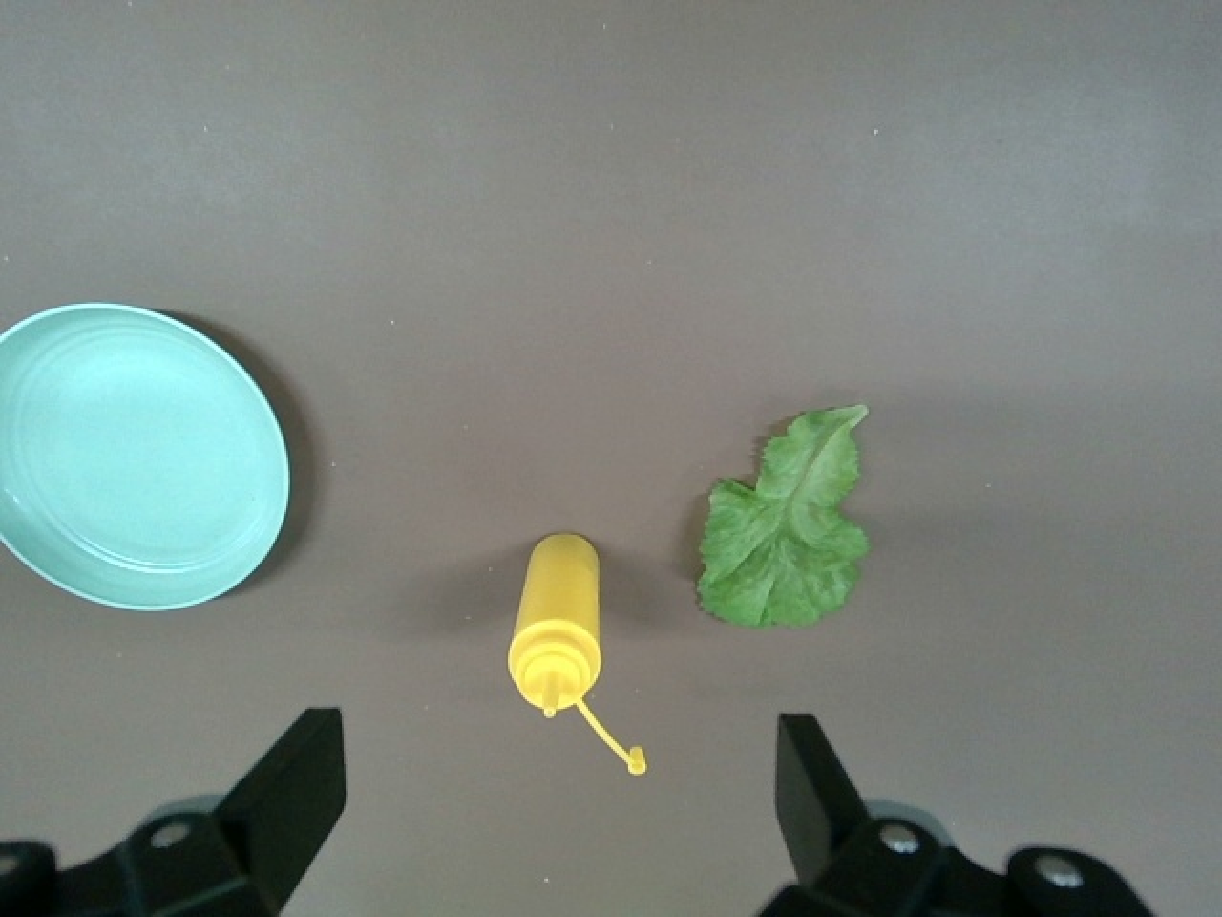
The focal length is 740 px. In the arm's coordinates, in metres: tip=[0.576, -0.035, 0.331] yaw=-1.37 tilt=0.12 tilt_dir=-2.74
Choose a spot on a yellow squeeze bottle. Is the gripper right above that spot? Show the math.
Yellow squeeze bottle: pixel (554, 650)
Where the gripper would land: (581, 433)
Offset right in the image ≈ -0.014 m
Offset up in the image ≈ -0.081 m
Image right, in the arm's axes = (cos(yaw), sin(yaw)) = (cos(-1.37), sin(-1.37)) = (0.199, -0.980)
Image up, in the arm's axes = (-sin(yaw), cos(yaw)) = (0.980, 0.199)
Move = offset right × image right + offset up × image up = -0.014 × (0.199, -0.980) + (-0.081) × (0.980, 0.199) = (-0.082, -0.002) m
New position = tip + move = (0.576, -0.035) + (-0.082, -0.002) = (0.494, -0.037) m
Distance to move = √((-0.082)² + (-0.002)²) = 0.082 m
Lined up (within 0.02 m)? 0.082 ≥ 0.02, so no
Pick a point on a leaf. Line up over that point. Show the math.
Leaf: pixel (778, 549)
Where the gripper would land: (581, 433)
Offset right in the image ≈ 0.131 m
Offset up in the image ≈ -0.082 m
Image right, in the arm's axes = (cos(yaw), sin(yaw)) = (cos(-1.37), sin(-1.37)) = (0.199, -0.980)
Image up, in the arm's axes = (-sin(yaw), cos(yaw)) = (0.980, 0.199)
Move = offset right × image right + offset up × image up = 0.131 × (0.199, -0.980) + (-0.082) × (0.980, 0.199) = (-0.054, -0.145) m
New position = tip + move = (0.576, -0.035) + (-0.054, -0.145) = (0.522, -0.180) m
Distance to move = √((-0.054)² + (-0.145)²) = 0.155 m
Lined up before the move (within 0.02 m)? 0.155 ≥ 0.02, so no
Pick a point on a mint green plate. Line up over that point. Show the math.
Mint green plate: pixel (142, 444)
Where the gripper would land: (581, 433)
Offset right in the image ≈ -0.284 m
Offset up in the image ≈ 0.001 m
Image right, in the arm's axes = (cos(yaw), sin(yaw)) = (cos(-1.37), sin(-1.37)) = (0.199, -0.980)
Image up, in the arm's axes = (-sin(yaw), cos(yaw)) = (0.980, 0.199)
Move = offset right × image right + offset up × image up = -0.284 × (0.199, -0.980) + 0.001 × (0.980, 0.199) = (-0.056, 0.279) m
New position = tip + move = (0.576, -0.035) + (-0.056, 0.279) = (0.520, 0.244) m
Distance to move = √((-0.056)² + 0.279²) = 0.285 m
Lined up before the move (within 0.02 m)? 0.285 ≥ 0.02, so no
